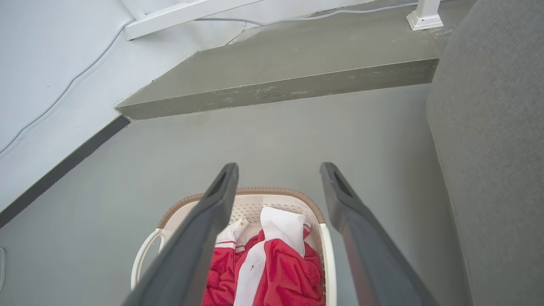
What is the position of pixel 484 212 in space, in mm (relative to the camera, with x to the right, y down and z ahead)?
(219, 63, 206)

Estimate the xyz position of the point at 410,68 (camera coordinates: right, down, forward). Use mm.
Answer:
(328, -198, 488)

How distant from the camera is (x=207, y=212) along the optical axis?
0.077m

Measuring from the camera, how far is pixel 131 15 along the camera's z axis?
0.614 metres

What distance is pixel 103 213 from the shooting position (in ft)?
1.939

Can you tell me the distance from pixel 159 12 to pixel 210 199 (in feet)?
2.435

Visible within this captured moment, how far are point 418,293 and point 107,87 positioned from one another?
91.4cm

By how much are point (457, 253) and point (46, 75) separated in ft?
3.500

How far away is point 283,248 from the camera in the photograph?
0.990ft

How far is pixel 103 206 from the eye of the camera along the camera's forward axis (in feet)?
1.981

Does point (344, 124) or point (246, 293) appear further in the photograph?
point (344, 124)

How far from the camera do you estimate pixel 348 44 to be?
1.864 ft

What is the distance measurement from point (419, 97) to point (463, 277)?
1.254 ft

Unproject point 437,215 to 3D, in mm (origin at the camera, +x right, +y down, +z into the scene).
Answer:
(289, 112, 357)

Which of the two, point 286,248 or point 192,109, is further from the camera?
point 192,109

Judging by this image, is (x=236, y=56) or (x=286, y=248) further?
(x=236, y=56)

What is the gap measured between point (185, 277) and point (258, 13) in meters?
0.875

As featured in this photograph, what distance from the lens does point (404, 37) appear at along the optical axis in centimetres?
52.3

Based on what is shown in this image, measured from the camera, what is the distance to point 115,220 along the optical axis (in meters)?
0.564

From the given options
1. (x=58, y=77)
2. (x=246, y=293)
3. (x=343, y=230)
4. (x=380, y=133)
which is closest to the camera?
(x=343, y=230)

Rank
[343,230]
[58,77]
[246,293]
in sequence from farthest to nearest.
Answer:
[58,77], [246,293], [343,230]

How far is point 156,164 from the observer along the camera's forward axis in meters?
0.633

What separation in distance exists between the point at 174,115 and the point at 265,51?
0.386 metres
